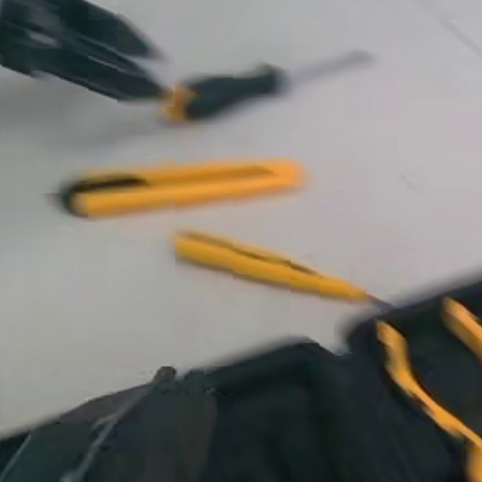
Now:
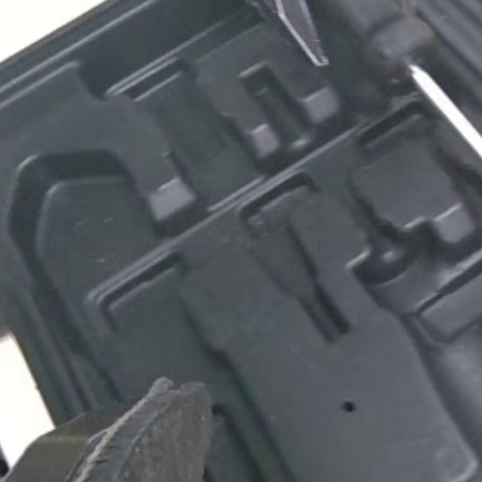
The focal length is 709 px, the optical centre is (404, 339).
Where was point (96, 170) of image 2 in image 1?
out of view
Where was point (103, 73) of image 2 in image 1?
hidden
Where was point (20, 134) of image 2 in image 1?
hidden
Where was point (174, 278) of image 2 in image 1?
out of view
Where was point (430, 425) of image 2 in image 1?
out of view
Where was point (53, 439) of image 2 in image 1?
on the gripper
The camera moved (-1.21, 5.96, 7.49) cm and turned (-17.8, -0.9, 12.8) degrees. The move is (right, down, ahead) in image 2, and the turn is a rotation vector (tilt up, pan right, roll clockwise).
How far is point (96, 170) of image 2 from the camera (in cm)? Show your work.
Same point in image 1: out of view, so can't triangulate
Depth ≈ 22.0 cm
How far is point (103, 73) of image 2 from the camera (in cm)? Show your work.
Same point in image 1: hidden, so can't triangulate
Depth ≈ 23.4 cm
